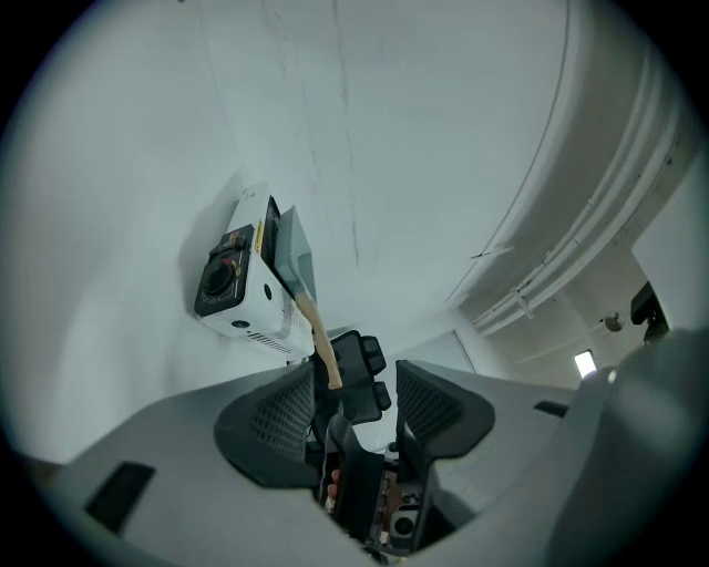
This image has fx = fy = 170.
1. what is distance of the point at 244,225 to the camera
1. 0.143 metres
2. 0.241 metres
2
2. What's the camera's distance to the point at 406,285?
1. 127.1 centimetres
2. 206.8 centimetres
1
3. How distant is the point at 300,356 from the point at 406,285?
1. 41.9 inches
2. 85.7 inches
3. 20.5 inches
1
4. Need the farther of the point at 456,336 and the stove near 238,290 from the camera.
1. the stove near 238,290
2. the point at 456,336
2
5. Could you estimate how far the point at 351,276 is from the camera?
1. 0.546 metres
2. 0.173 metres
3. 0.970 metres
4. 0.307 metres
3
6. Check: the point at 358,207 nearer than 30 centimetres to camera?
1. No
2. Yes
1
